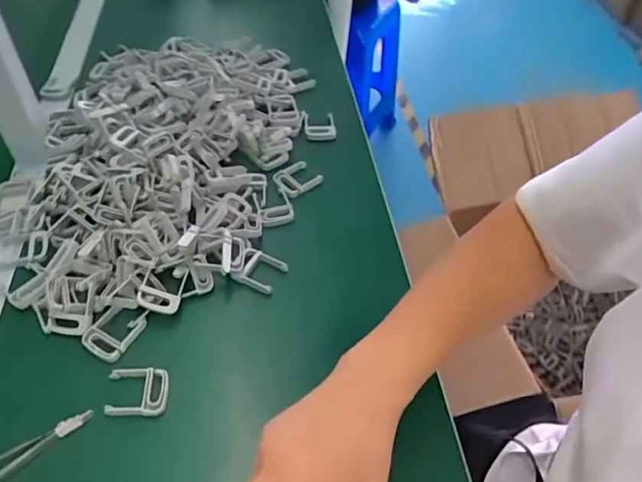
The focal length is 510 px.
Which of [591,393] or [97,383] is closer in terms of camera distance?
[591,393]

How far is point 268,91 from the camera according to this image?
2.286ft

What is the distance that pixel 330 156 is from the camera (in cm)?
64.5

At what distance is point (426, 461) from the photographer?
0.422 meters

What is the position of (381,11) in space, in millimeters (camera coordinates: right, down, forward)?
(210, -810, 1807)

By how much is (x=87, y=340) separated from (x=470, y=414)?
27.71 inches

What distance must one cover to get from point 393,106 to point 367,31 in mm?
564

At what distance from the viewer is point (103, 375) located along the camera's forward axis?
429 millimetres

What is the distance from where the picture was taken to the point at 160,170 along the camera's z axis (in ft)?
1.849

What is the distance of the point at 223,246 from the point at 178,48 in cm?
47.0

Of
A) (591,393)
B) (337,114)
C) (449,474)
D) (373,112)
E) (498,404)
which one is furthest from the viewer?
(373,112)

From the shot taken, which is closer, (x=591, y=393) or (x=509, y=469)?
(x=591, y=393)

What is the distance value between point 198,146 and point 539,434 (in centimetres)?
49.2

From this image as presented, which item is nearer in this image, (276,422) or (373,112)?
(276,422)

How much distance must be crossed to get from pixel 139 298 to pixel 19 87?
0.300 meters

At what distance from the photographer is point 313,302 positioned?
550 mm

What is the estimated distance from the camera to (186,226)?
516 millimetres

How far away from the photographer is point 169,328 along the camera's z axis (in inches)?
18.32

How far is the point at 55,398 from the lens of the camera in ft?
1.415

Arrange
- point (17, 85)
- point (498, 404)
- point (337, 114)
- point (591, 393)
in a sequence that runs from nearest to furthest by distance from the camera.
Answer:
point (591, 393)
point (17, 85)
point (337, 114)
point (498, 404)

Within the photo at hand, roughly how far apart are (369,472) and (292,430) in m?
0.056

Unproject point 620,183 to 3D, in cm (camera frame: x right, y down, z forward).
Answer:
(17.9, -3.5, 32.0)

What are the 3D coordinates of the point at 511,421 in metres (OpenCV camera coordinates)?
(0.324, 0.310, 0.900)
